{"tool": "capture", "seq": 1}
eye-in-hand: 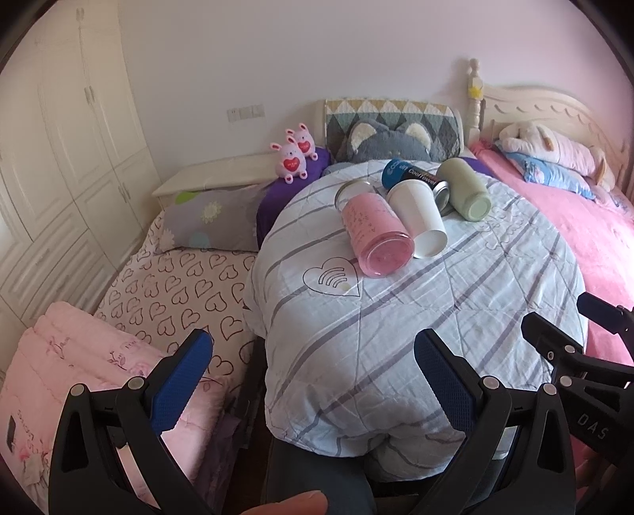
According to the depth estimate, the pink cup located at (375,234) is 25.1 cm from the camera.
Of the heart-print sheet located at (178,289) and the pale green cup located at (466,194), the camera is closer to the pale green cup.
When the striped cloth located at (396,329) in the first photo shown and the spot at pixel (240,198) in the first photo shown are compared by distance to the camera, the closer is the striped cloth located at (396,329) in the first photo shown.
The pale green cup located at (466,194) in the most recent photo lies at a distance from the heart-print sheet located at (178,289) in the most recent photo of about 103.4 cm.
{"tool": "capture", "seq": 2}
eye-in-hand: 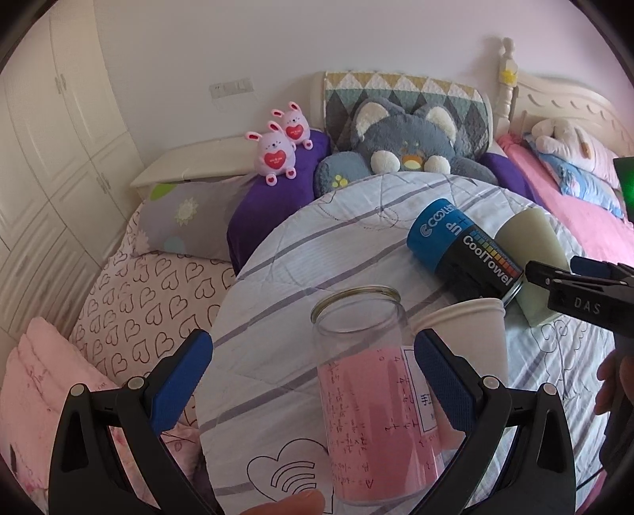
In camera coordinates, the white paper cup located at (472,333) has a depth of 12.0 cm.
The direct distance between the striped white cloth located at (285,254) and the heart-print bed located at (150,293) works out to 82.5 cm.
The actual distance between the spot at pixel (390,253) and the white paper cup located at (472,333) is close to 14.0 cm.
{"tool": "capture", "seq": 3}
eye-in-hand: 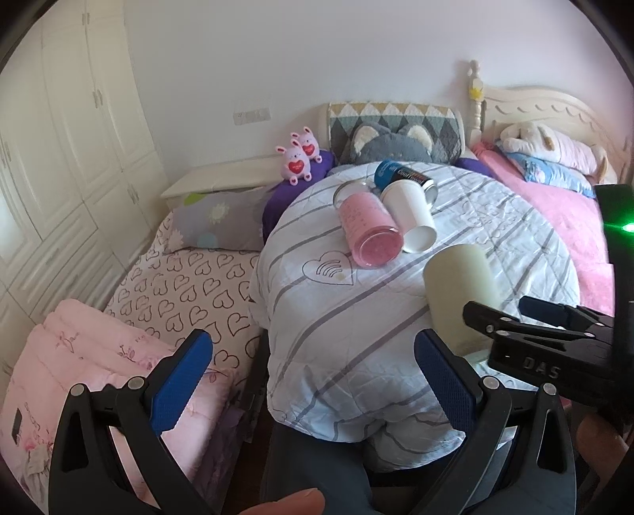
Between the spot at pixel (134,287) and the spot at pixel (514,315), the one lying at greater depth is the spot at pixel (134,287).
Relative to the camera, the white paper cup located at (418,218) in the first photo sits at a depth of 27.7 cm.
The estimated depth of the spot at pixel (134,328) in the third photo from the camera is 61.5 cm.
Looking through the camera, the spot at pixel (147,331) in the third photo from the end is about 78.0 cm away.
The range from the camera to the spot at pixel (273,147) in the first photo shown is 79.2 cm.
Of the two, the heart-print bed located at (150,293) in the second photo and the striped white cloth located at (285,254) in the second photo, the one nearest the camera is the striped white cloth.
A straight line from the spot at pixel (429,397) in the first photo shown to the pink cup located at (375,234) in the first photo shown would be 17.3 cm long.
